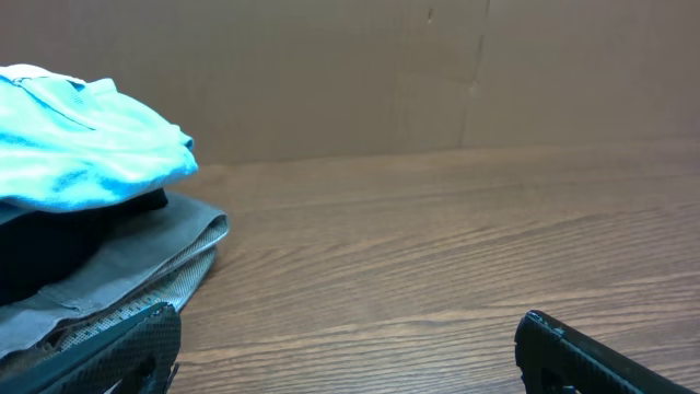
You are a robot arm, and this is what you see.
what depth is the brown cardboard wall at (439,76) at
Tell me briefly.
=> Close to 599mm.
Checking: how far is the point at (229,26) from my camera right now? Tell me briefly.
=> Maybe 496mm.
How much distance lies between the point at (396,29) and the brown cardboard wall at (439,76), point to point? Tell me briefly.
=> Estimated: 110mm.
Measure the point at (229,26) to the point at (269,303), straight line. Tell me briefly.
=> Close to 388mm.
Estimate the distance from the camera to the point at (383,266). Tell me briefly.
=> The depth is 379mm.
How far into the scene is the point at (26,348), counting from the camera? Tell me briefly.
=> Maybe 189mm.
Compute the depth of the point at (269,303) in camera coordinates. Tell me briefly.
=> 330mm or so.
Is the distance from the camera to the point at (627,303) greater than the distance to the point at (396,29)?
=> no
